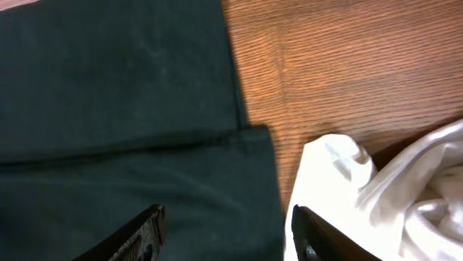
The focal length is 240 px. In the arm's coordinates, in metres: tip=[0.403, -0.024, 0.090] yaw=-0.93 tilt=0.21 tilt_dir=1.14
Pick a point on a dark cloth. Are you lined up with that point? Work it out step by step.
Dark cloth: pixel (119, 83)
Spot straight below the gripper: (242, 143)
Offset right in the picture ≈ -0.102 m
Offset up in the picture ≈ 0.047 m
Picture right, in the arm's axes = (cos(yaw), sin(yaw)) = (cos(-0.93), sin(-0.93)) = (0.598, -0.802)
Picture up, in the arm's axes = (-sin(yaw), cos(yaw)) = (0.802, 0.598)
Move = offset right × picture right + offset up × picture up = -0.102 × (0.598, -0.802) + 0.047 × (0.802, 0.598) = (-0.023, 0.110) m
New position = tip + move = (0.403, -0.024) + (-0.023, 0.110) = (0.380, 0.086) m
Distance to move = √((-0.023)² + 0.110²) = 0.112 m
Lined up (within 0.02 m)? 0.112 ≥ 0.02, so no
